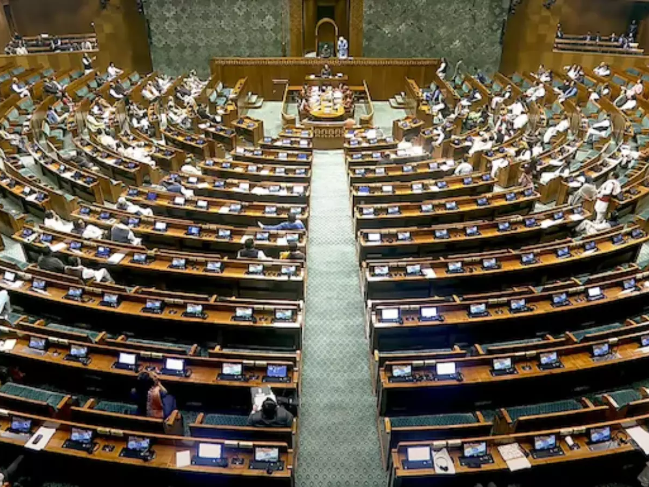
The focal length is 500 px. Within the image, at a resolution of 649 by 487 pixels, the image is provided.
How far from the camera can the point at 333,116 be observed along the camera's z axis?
16.3 m

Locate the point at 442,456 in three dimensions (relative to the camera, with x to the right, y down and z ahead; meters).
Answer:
(1.20, 2.18, 5.13)

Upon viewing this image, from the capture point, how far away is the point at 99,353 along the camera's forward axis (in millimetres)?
6510

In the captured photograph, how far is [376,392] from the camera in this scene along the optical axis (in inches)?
262

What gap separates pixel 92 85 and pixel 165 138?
6.37 meters

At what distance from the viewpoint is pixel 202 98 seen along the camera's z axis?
60.3ft

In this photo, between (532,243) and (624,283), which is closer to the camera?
(624,283)

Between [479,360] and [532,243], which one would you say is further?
[532,243]

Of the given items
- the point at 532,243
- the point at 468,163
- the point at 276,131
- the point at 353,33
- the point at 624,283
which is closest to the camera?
the point at 624,283

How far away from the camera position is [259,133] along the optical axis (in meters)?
15.6

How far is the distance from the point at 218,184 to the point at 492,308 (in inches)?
262

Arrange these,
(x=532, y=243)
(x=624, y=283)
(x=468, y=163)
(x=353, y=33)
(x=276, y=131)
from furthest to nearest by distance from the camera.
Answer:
(x=353, y=33) > (x=276, y=131) > (x=468, y=163) > (x=532, y=243) > (x=624, y=283)

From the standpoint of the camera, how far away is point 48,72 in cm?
2015

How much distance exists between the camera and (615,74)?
733 inches

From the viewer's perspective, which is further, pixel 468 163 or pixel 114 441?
pixel 468 163

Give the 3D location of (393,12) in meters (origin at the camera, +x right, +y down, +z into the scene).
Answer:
(2.80, -9.39, 20.44)

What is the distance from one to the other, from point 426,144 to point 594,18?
15123 mm

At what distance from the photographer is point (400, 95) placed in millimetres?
20881

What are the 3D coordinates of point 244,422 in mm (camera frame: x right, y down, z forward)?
(-964, 2161, 6093)

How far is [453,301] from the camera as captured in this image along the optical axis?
723 cm

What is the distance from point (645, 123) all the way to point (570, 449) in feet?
44.6

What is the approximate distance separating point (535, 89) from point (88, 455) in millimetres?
17603

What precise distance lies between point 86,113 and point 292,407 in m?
13.5
